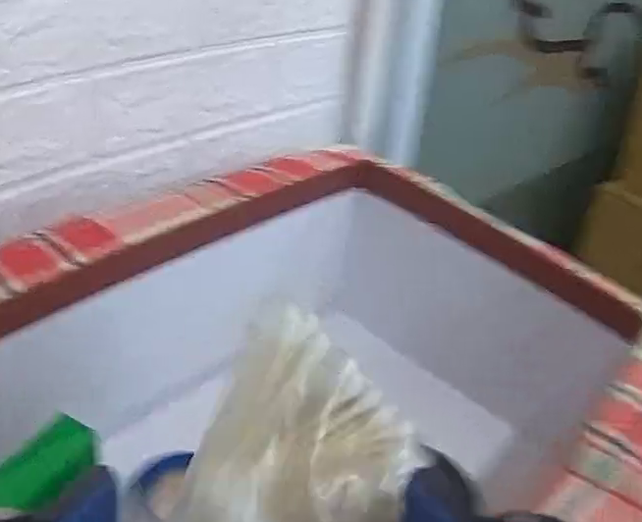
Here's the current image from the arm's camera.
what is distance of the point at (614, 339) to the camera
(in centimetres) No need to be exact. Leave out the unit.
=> 30
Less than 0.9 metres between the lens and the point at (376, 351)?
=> Yes
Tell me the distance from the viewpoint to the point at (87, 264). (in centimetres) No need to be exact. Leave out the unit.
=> 26
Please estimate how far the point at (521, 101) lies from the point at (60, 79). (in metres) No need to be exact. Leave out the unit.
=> 0.65
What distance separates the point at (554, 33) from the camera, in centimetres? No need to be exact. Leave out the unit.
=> 92
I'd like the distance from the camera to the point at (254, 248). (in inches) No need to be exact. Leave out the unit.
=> 13
